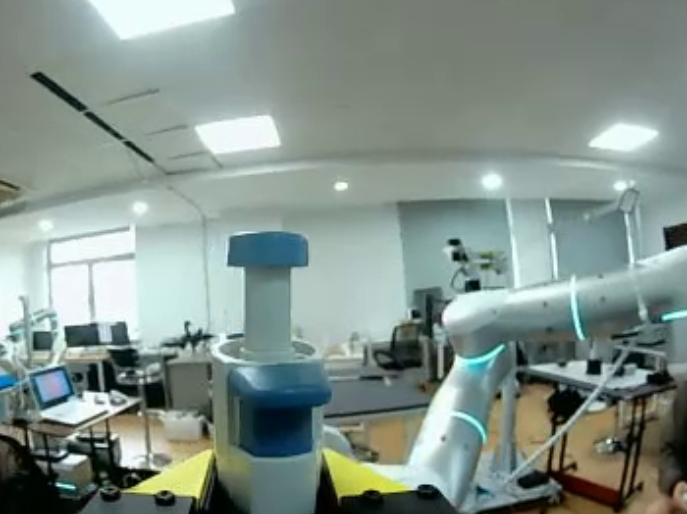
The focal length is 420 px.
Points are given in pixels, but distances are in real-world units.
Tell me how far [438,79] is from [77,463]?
136.25 inches

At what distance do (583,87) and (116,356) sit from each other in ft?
13.705

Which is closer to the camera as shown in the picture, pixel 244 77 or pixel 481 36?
pixel 481 36

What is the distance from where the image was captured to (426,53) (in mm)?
2293

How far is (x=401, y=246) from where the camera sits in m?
5.624

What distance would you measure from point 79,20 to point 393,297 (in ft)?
15.649

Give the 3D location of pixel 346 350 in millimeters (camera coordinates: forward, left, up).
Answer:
(3923, -40, -886)

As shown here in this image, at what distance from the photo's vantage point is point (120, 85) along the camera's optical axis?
2.107 m

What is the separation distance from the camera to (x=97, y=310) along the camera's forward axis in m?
4.983

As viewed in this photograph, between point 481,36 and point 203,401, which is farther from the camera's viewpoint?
point 203,401

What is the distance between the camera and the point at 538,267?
5.786 m

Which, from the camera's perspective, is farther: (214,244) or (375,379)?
(214,244)

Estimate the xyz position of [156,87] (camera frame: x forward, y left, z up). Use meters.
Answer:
(2.235, 1.099, 1.083)

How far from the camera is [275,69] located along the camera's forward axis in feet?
7.617

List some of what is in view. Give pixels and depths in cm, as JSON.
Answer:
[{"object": "pipette", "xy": [267, 434], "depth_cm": 7.6}]

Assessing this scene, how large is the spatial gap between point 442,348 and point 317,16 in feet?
13.657

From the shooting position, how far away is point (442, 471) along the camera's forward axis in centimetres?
48.6

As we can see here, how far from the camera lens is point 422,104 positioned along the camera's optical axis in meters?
2.992
